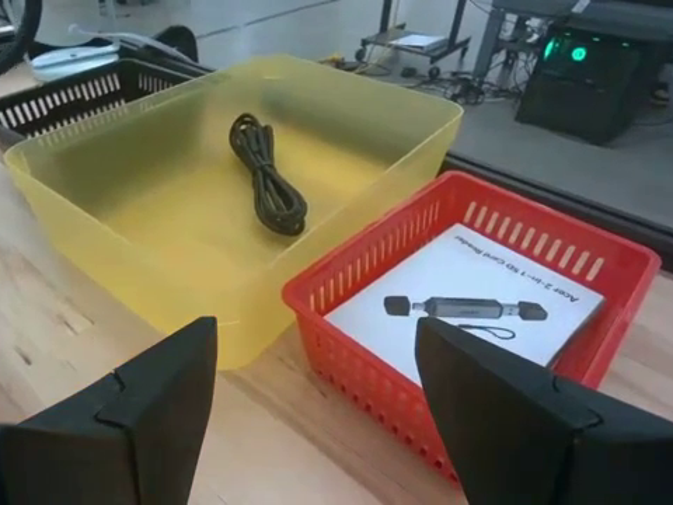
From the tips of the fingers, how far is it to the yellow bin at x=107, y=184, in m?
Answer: Estimated at 0.266 metres.
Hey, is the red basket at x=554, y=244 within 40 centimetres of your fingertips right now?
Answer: yes
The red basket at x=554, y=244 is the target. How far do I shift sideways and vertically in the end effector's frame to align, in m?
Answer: The gripper should go 0.141 metres right and 0.026 metres down.
